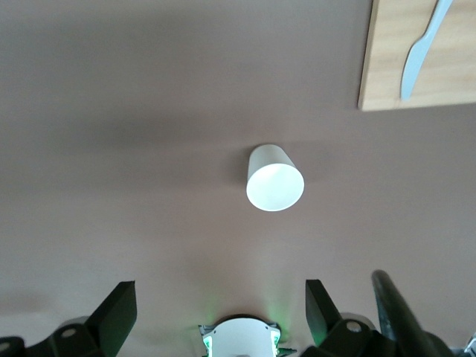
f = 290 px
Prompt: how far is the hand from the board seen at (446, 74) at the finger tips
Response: About 41.2 centimetres.

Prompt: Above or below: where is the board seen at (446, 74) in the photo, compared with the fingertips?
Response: Above.

